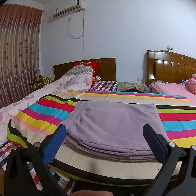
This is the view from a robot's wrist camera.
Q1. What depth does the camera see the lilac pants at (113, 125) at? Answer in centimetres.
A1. 26.1 centimetres

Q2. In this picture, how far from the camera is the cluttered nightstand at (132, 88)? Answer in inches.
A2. 53.3 inches

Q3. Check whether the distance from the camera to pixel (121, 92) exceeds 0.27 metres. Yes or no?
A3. yes

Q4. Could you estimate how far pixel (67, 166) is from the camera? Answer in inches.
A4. 7.2 inches

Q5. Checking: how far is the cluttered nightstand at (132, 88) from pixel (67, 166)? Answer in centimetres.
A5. 135.9 centimetres

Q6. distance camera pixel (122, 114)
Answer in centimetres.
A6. 30.3 centimetres

